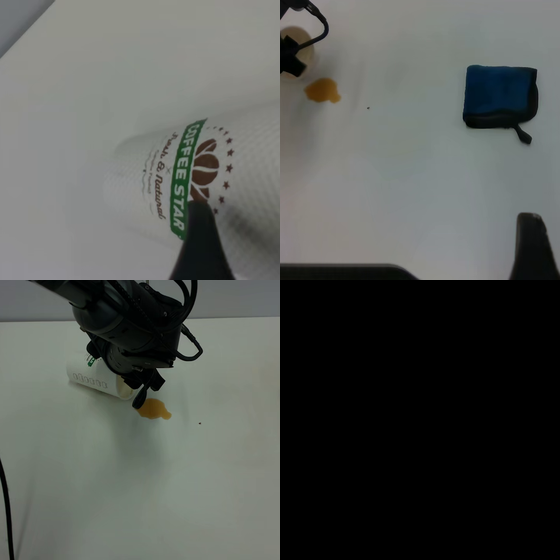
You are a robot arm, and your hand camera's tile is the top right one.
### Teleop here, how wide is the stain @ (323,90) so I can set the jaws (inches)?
2.2

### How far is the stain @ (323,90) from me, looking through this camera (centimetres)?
61.6

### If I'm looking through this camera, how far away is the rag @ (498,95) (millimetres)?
567

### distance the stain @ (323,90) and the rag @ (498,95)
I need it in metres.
0.291

